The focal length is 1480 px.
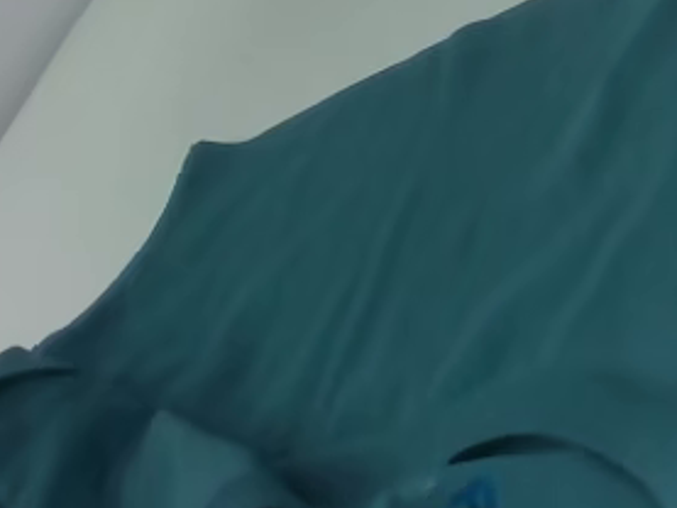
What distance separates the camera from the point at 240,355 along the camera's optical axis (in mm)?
611

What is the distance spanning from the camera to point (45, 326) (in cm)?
79.5

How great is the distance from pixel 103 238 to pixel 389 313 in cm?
31.1

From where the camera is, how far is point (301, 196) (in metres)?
0.671

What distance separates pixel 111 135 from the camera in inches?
36.85

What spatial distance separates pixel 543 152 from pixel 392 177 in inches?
3.45

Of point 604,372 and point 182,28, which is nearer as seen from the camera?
point 604,372

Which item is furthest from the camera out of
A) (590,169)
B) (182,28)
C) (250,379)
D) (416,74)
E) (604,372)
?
(182,28)

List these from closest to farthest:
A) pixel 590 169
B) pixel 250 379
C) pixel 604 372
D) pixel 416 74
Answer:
pixel 604 372 < pixel 590 169 < pixel 250 379 < pixel 416 74

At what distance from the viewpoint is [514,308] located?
501 millimetres

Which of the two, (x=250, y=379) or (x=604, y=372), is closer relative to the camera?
(x=604, y=372)

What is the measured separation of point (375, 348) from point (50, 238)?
0.392 m

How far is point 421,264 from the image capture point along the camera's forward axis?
1.838 feet

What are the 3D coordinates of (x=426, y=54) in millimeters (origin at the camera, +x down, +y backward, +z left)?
(-92, -678, -41)

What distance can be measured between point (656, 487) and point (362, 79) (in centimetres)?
35.2

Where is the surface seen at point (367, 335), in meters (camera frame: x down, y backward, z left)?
(0.030, -0.554, -0.011)

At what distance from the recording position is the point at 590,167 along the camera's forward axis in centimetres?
52.4

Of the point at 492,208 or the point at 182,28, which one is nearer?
the point at 492,208

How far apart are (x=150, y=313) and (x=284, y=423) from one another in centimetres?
15.8

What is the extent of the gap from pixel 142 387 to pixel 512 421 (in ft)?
0.765

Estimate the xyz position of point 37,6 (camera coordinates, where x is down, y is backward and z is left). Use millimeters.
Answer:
(-196, -1165, 238)

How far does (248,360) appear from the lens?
1.983 ft

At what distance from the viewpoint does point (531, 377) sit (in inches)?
18.42
